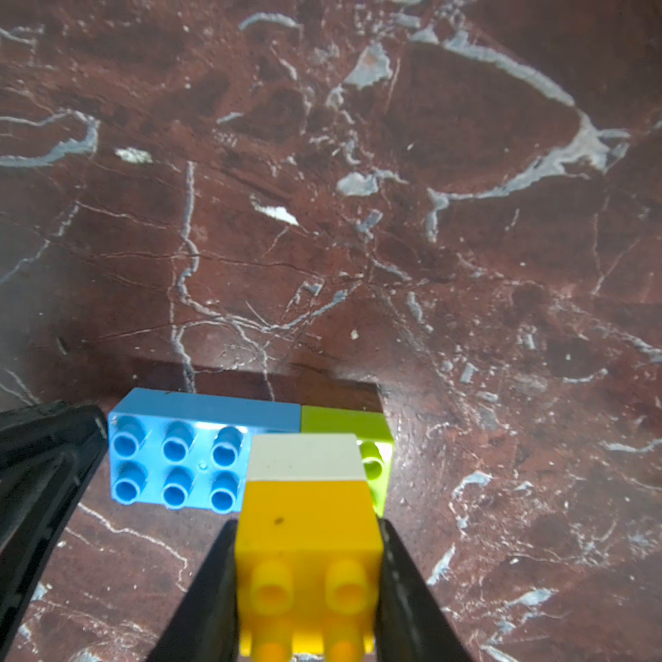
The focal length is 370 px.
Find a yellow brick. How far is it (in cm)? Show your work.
Position in the image: (308, 536)
Edge pixels: (237, 571), (379, 571)
Size in the image = 379 − 237 = 142 px
Physical size ≈ 3.0 cm
Depth = focal length × physical size / size in the image = 370 × 3.0 / 142 = 7.8 cm
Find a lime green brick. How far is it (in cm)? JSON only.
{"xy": [322, 419], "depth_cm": 13.2}
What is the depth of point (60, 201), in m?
0.125
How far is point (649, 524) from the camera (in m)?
0.152
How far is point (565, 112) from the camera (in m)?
0.116
